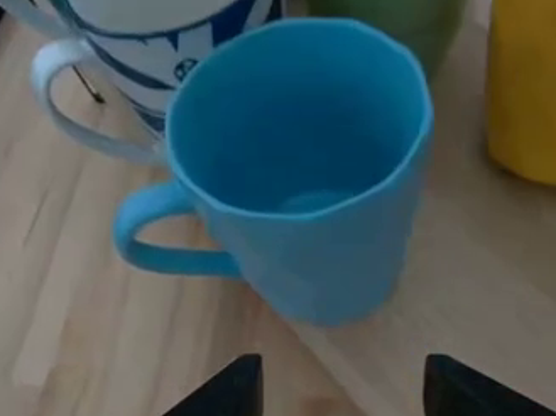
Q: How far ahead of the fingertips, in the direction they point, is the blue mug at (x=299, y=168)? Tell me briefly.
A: Still 15.0 cm.
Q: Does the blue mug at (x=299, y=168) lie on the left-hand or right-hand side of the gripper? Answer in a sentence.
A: Pretty sure it's left.
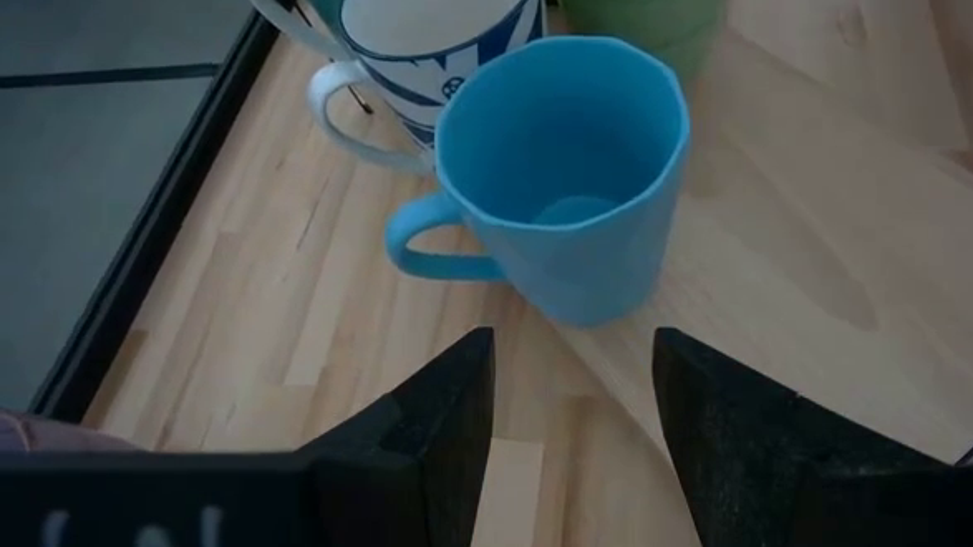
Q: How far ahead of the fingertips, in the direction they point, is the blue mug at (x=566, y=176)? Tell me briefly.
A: Still 15.2 cm.
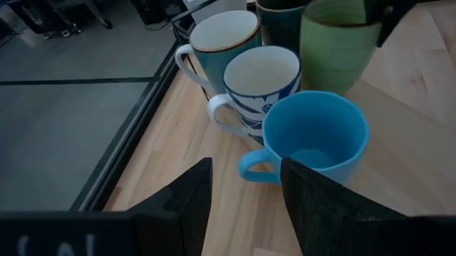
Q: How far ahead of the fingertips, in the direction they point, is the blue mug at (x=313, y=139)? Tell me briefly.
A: Still 14.3 cm.
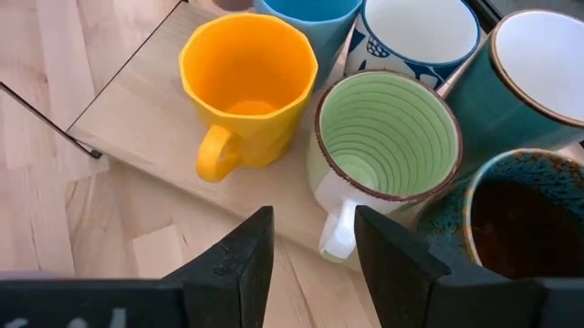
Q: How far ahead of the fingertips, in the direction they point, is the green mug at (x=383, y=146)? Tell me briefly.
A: Still 13.2 cm.
